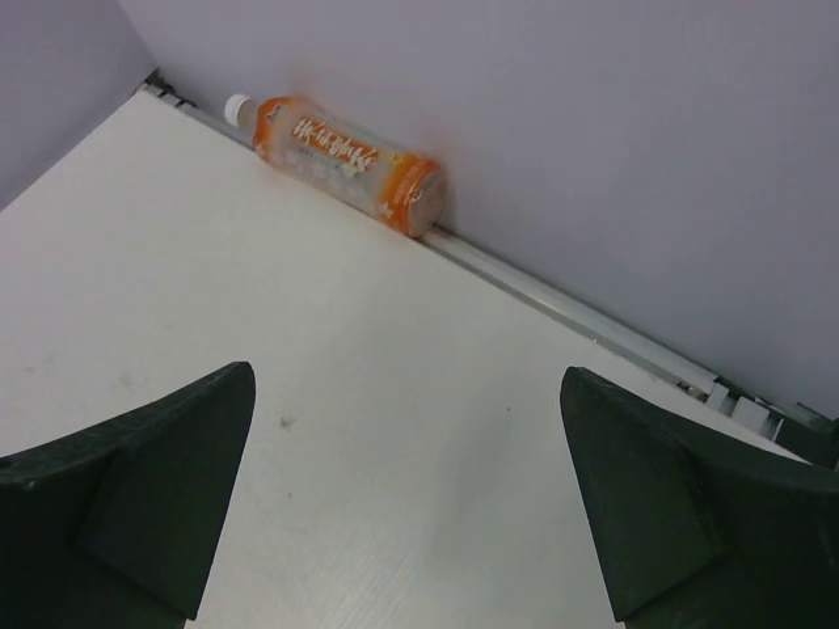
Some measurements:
**Swinging the camera right or left would put the white cap located at [234, 104] closer to the centre of view. Which is it?**
left

**If the arm slides the white cap located at [234, 104] to the left in the image, does that move it away from or toward the bottle located at [395, 184]?**
away from

